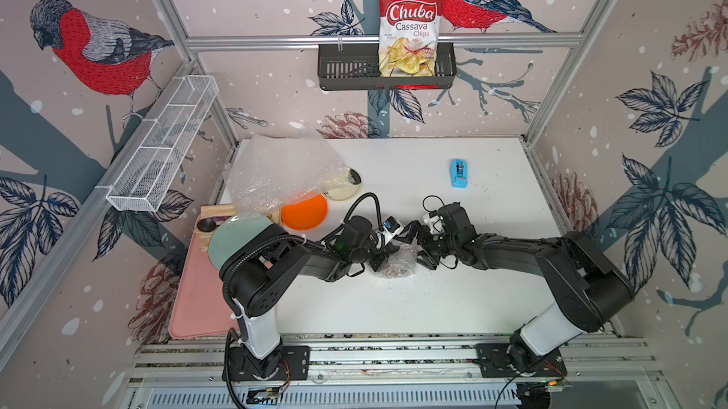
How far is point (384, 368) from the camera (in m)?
0.741
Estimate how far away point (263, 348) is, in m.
0.615
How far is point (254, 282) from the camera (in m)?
0.479
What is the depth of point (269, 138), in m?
1.185
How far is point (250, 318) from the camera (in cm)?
49.0
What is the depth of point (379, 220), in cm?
80.0
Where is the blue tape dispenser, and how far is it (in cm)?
(460, 170), 108.4 cm
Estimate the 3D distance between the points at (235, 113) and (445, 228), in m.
0.875
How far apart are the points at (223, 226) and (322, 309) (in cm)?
39.9
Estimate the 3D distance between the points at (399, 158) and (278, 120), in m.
0.491
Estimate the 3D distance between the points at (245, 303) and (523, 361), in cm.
58.5
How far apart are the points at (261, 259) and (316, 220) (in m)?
0.438
